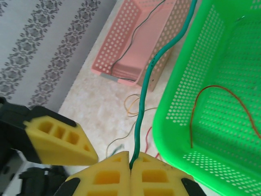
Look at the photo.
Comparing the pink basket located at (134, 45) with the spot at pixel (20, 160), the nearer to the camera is the spot at pixel (20, 160).
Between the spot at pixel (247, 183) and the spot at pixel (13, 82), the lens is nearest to the spot at pixel (247, 183).
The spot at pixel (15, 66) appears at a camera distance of 59.7 cm.
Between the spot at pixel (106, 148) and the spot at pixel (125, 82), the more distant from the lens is the spot at pixel (106, 148).
